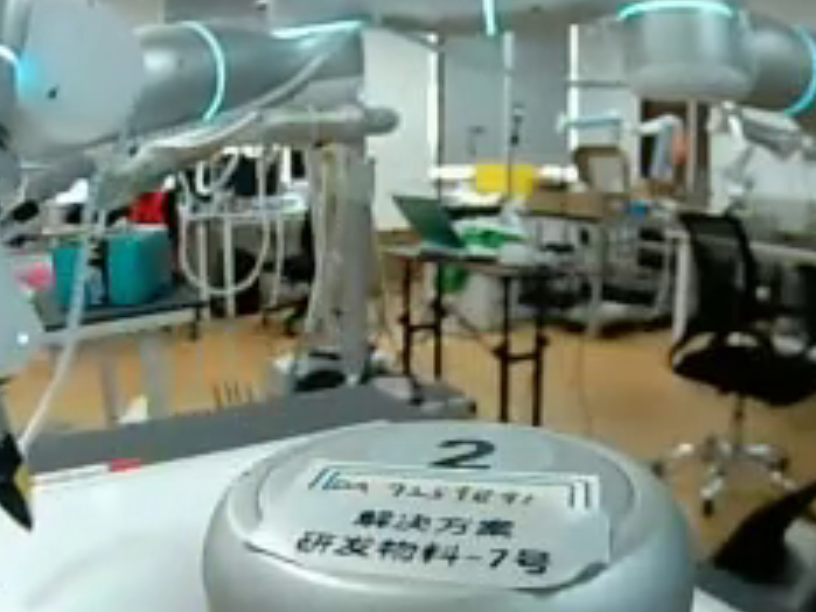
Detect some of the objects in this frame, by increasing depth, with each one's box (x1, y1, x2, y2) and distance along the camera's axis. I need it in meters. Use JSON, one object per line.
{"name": "teal storage box", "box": [105, 227, 175, 308], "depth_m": 1.569}
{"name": "cardboard box", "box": [525, 185, 606, 220], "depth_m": 4.345}

